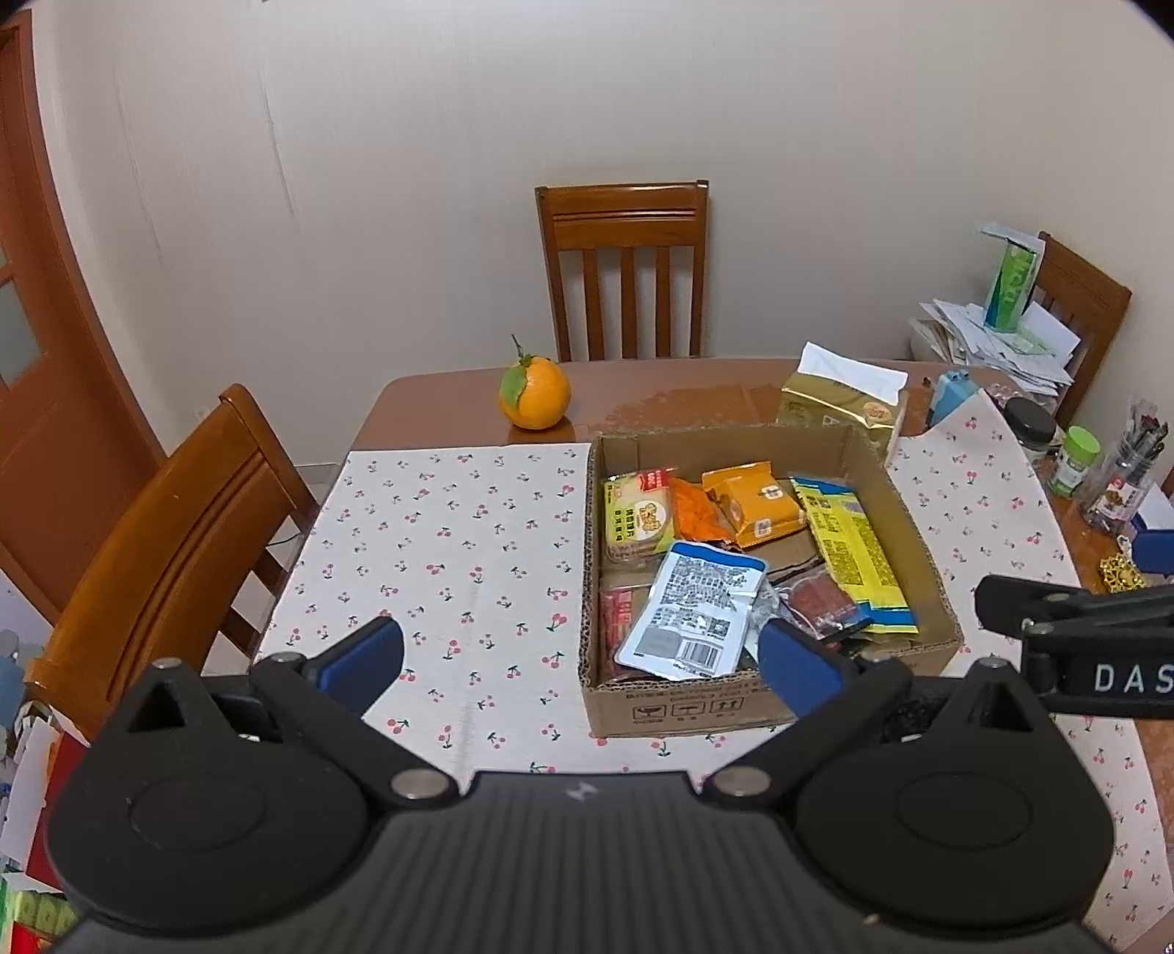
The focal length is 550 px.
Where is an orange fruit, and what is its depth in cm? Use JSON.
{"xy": [535, 392], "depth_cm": 56.8}
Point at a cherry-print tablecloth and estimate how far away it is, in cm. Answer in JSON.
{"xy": [456, 543], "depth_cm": 48.9}
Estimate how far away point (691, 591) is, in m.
0.367
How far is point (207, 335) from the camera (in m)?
1.355
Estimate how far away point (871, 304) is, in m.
1.246
